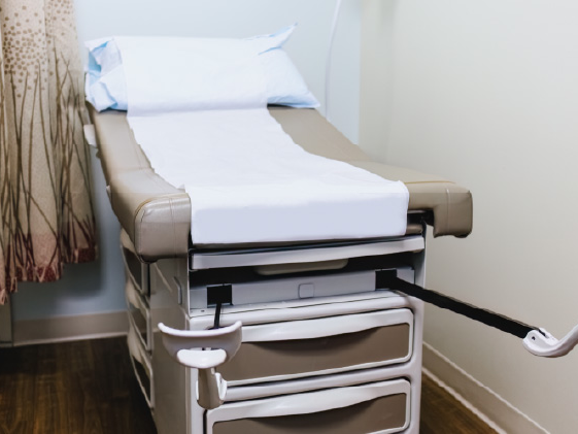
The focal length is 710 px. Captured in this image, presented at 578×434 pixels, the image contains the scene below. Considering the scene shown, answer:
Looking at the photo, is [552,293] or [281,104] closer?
[552,293]

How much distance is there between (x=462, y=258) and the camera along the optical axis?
6.20ft

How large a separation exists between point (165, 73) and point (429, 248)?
0.89 m

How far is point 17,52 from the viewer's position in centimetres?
193

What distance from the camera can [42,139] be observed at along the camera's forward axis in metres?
2.00

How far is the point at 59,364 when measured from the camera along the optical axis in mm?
2113

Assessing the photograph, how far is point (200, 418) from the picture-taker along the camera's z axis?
117 cm

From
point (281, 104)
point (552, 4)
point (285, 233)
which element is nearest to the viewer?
point (285, 233)

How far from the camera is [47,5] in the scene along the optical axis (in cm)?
200

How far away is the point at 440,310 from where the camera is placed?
2010 mm

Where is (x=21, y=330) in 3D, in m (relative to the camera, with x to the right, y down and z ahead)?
(-0.85, 0.36, 2.27)

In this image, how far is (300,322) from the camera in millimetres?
1210

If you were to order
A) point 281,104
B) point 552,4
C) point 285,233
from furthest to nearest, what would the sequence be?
1. point 281,104
2. point 552,4
3. point 285,233

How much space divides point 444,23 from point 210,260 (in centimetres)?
111

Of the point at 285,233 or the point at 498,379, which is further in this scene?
the point at 498,379

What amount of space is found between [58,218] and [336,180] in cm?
109

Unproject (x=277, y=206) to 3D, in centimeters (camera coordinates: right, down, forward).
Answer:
(-2, -2, 113)

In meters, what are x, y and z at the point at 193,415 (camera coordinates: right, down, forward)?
(-0.16, 0.33, 1.16)

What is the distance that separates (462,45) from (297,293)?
3.05 ft

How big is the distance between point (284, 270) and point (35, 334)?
1.37 m

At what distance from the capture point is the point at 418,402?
1324 mm

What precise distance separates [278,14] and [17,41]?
0.83 metres

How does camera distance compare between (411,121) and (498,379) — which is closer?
(498,379)
